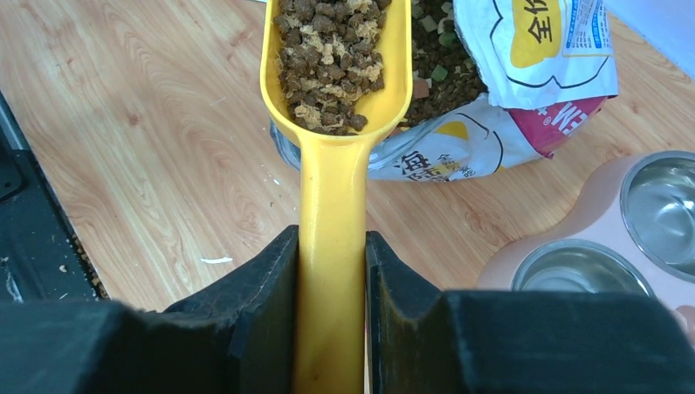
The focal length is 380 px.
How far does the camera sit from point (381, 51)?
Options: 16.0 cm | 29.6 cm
16.0 cm
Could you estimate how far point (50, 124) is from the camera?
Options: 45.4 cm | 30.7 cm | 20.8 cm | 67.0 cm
45.4 cm
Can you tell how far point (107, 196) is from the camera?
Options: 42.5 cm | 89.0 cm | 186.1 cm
42.5 cm
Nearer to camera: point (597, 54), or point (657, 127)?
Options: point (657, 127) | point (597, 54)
point (597, 54)
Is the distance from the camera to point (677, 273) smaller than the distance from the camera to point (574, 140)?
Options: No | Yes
Yes
